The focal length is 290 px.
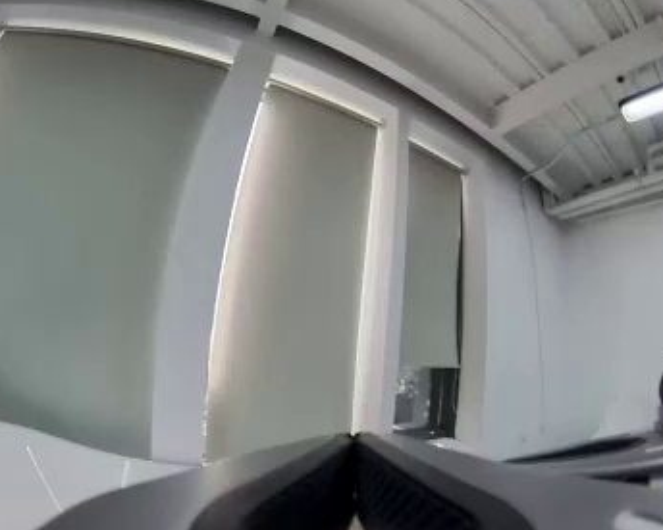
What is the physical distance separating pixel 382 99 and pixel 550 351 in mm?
2437

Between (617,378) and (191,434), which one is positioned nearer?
(191,434)

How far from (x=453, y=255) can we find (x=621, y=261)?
1831 millimetres

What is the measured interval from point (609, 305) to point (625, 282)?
0.266 m

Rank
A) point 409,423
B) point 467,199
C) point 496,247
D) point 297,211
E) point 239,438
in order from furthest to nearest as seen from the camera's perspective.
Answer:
point 467,199, point 496,247, point 409,423, point 297,211, point 239,438

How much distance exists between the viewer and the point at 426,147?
6.504ft

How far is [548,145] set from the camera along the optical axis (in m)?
1.906

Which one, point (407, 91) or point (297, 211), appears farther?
point (407, 91)

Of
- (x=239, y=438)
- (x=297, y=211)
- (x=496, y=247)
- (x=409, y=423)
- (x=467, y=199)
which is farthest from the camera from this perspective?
(x=467, y=199)

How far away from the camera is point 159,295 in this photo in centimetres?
117.3

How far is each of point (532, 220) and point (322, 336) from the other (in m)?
2.137

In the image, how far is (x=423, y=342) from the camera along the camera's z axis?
1.762 m

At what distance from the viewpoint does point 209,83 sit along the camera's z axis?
1.420 m

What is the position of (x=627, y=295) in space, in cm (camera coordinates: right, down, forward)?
(268.5, 21.7, 187.5)

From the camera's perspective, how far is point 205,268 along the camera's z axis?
1147 millimetres

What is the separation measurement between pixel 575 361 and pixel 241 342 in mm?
2920

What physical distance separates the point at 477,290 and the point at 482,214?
0.572 m

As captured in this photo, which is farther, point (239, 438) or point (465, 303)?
point (465, 303)

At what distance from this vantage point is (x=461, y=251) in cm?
204.7

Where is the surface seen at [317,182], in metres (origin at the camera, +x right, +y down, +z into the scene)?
(-0.083, -0.462, 1.604)

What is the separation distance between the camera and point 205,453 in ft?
3.699

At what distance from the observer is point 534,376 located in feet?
6.305

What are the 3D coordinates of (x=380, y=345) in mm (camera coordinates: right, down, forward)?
(247, 411, 1416)
